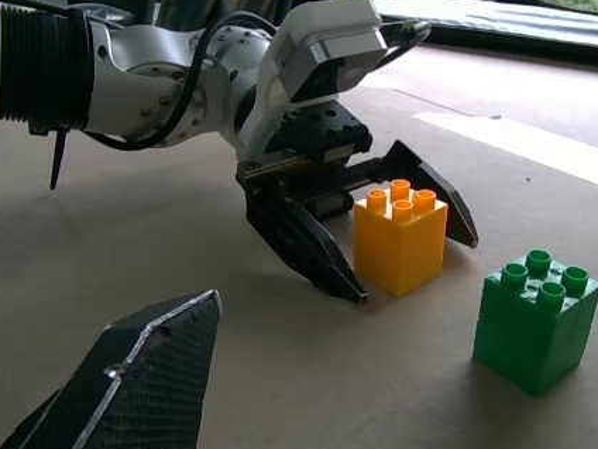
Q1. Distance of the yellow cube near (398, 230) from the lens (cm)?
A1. around 24.8 cm

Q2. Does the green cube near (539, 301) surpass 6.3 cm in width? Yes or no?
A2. no

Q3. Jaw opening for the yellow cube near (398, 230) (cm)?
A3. around 4.3 cm

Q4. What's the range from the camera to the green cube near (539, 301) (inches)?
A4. around 7.7 in

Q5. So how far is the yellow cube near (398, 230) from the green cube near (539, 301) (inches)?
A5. around 3.0 in

